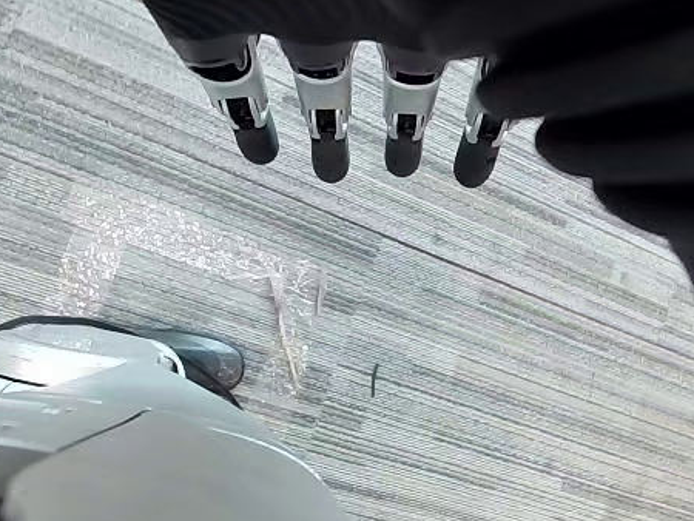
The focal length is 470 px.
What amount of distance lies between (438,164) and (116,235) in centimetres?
39.4

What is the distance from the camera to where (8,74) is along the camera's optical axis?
54.4 cm

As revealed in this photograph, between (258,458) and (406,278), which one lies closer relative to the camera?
(258,458)

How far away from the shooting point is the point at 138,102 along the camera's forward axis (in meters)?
0.559

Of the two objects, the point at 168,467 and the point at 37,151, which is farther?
the point at 37,151

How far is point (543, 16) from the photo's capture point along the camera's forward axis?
48 mm

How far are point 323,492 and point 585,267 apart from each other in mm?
578

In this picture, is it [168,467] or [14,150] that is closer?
[168,467]

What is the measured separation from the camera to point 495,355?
0.636 metres

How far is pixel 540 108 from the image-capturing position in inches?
2.31

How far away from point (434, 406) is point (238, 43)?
0.591 metres

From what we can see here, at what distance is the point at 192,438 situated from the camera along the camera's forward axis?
172 millimetres

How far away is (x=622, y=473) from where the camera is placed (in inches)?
26.60

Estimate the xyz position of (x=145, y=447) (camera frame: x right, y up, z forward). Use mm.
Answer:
(-62, -58, 161)

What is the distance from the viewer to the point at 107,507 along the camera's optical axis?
0.129 metres

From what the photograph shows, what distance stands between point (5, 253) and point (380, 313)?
1.357 ft

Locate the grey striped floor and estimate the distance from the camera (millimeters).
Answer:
[520, 356], 641 millimeters

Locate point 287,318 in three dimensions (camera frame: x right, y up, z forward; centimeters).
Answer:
(-7.0, -7.0, 59.1)
